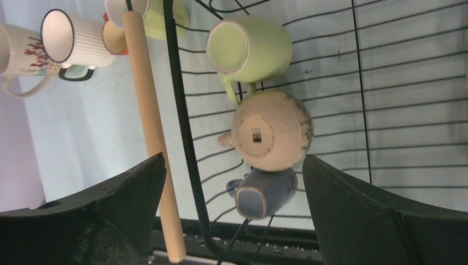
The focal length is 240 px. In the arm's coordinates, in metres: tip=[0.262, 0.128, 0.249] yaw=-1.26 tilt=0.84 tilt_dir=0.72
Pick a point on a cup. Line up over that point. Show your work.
Cup: at (265, 190)
Spot straight below the gripper: (278, 134)
Offset right in the picture ≈ -0.017 m
Offset up in the picture ≈ -0.071 m
Picture right, in the arm's axes = (cos(yaw), sin(yaw)) = (cos(-1.26), sin(-1.26)) = (0.306, -0.952)
Picture up, in the arm's axes = (-sin(yaw), cos(yaw)) = (0.952, 0.306)
Move = offset right × picture right + offset up × picture up = -0.017 × (0.306, -0.952) + (-0.071) × (0.952, 0.306) = (-0.073, -0.006) m
Goal = tip + move = (0.262, 0.128) + (-0.073, -0.006) = (0.189, 0.122) m
Distance to move = √((-0.073)² + (-0.006)²) = 0.073 m
Lined up before moving (within 0.02 m)? 0.073 ≥ 0.02, so no
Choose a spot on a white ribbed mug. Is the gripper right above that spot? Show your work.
White ribbed mug: at (70, 32)
Spot straight below the gripper: (278, 134)
Offset right in the picture ≈ -0.391 m
Offset up in the picture ≈ 0.155 m
Picture right, in the arm's axes = (cos(yaw), sin(yaw)) = (cos(-1.26), sin(-1.26)) = (0.306, -0.952)
Picture up, in the arm's axes = (-sin(yaw), cos(yaw)) = (0.952, 0.306)
Move = offset right × picture right + offset up × picture up = -0.391 × (0.306, -0.952) + 0.155 × (0.952, 0.306) = (0.028, 0.420) m
Goal = tip + move = (0.262, 0.128) + (0.028, 0.420) = (0.290, 0.548) m
Distance to move = √(0.028² + 0.420²) = 0.421 m
Lined up (within 0.02 m)? 0.421 ≥ 0.02, so no
